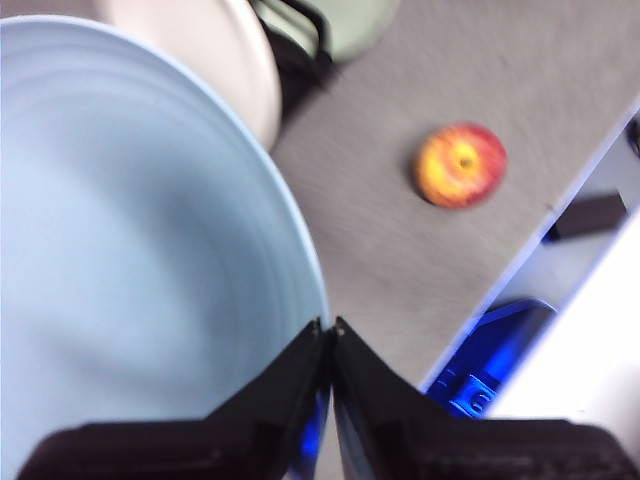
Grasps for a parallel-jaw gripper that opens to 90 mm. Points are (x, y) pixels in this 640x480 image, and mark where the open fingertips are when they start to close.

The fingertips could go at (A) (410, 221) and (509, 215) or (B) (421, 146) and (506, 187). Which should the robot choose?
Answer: B

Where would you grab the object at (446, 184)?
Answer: [[408, 158], [508, 190]]

